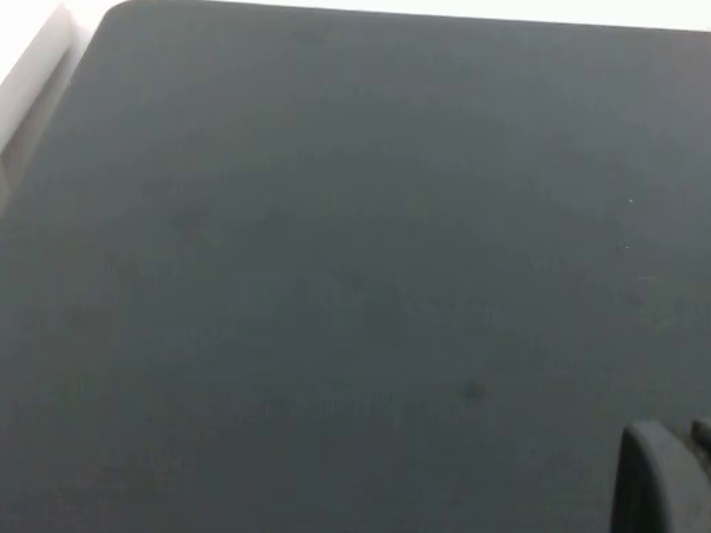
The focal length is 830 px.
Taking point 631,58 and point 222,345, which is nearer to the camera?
point 222,345

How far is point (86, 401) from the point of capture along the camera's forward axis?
0.995 ft

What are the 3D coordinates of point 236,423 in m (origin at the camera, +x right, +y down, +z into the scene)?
(-0.043, 0.057, 0.299)

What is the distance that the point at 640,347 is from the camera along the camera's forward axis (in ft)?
1.109

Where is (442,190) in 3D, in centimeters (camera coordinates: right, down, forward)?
(4.4, -3.8, 41.8)

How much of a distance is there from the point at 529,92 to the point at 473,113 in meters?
0.047

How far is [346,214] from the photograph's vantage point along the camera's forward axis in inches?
15.67

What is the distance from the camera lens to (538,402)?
1.028ft

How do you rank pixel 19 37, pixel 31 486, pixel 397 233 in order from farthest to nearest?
pixel 19 37 > pixel 397 233 > pixel 31 486

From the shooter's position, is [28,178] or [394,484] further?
[28,178]

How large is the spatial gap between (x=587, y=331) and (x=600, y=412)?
4.4 centimetres

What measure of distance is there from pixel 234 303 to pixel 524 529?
147mm

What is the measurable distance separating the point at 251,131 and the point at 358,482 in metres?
0.230

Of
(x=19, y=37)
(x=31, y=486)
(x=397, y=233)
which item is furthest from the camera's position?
(x=19, y=37)

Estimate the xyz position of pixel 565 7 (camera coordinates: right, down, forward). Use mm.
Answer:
(154, -190, 616)

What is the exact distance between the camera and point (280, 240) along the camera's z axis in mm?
379

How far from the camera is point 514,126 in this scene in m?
0.471

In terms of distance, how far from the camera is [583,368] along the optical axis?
1.075ft

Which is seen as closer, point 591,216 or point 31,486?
point 31,486

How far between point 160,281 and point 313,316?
0.068 meters

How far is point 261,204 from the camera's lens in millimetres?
400

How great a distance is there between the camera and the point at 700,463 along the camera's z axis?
0.096 m

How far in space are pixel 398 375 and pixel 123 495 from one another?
0.109m
